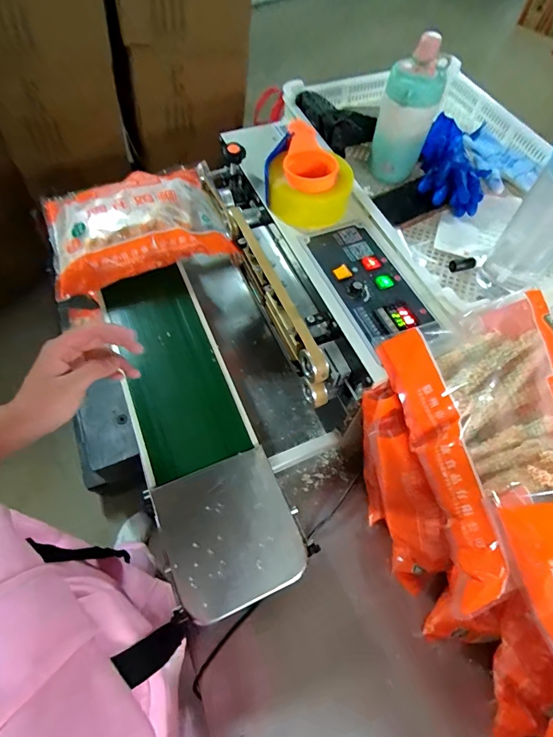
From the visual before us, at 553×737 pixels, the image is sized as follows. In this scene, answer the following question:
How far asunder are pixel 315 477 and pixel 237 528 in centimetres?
21.9

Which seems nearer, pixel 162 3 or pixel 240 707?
pixel 240 707

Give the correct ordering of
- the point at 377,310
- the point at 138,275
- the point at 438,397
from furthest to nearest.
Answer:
1. the point at 138,275
2. the point at 377,310
3. the point at 438,397

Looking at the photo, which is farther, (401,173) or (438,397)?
(401,173)

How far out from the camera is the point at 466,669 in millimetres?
536

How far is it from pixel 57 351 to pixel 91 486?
1.055 metres

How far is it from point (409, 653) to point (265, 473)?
32.6cm

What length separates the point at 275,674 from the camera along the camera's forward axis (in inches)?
20.94

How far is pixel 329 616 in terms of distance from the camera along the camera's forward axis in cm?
56.2

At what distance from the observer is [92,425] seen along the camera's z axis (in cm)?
120.0

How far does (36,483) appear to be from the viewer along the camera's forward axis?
1211mm

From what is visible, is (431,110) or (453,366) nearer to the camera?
(453,366)

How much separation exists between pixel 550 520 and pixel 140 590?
48.4 centimetres

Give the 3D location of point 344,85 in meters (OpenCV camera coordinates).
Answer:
(0.137, -0.574, 0.792)

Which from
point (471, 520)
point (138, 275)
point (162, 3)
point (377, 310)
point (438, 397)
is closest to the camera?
point (471, 520)

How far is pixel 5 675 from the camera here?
0.653 feet

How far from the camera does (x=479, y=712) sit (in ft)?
1.699

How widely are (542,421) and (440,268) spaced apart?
27.9 cm

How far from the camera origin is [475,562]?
0.394 meters

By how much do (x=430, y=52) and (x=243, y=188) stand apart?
33.0cm

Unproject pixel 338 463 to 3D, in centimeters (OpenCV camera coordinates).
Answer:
(10.6, 16.4, 67.6)

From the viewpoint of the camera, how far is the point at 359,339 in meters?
0.492

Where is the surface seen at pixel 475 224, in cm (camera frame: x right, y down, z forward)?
(32.8, -23.8, 64.3)
